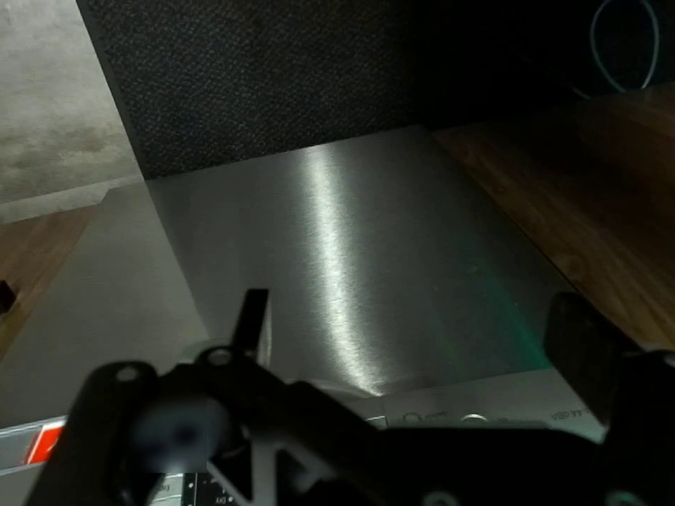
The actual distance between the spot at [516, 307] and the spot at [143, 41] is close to 0.778 meters.
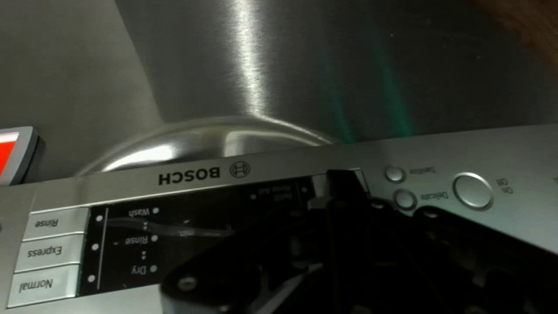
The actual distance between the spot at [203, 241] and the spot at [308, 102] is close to 0.134 meters.
